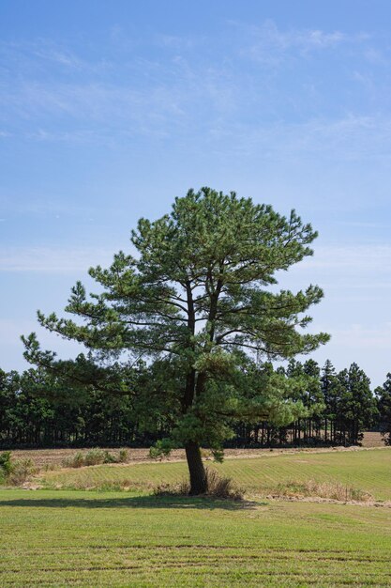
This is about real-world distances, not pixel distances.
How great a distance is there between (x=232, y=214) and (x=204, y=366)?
6444 millimetres

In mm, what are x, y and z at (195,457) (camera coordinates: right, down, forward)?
(0, 6676, 24359)

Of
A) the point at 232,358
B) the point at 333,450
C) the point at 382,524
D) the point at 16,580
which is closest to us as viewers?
the point at 16,580

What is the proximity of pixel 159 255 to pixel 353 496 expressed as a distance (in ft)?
42.4

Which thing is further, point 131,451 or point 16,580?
point 131,451

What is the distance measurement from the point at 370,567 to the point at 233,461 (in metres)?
50.9

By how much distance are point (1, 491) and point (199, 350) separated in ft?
41.1

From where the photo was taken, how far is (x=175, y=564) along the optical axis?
10711 millimetres

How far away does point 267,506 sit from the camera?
20891 millimetres

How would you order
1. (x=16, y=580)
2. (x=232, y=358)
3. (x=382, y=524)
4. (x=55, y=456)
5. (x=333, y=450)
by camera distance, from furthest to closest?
(x=333, y=450), (x=55, y=456), (x=232, y=358), (x=382, y=524), (x=16, y=580)

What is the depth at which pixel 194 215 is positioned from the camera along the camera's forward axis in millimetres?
23641

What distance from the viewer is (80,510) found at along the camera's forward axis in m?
18.3

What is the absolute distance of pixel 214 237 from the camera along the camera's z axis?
22719mm

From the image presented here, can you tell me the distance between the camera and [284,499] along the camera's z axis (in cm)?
2447

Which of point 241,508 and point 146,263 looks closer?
point 241,508

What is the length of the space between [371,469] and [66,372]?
126ft

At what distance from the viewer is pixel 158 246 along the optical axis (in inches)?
953

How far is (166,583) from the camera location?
940cm

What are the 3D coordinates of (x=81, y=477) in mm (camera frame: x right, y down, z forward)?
(-7629, 12225, 39812)

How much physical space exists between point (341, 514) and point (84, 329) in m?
11.7

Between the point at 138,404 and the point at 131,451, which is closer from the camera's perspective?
the point at 138,404

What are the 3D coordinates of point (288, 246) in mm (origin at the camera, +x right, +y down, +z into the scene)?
(3824, -1951, 24594)

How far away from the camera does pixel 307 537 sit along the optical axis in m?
13.5
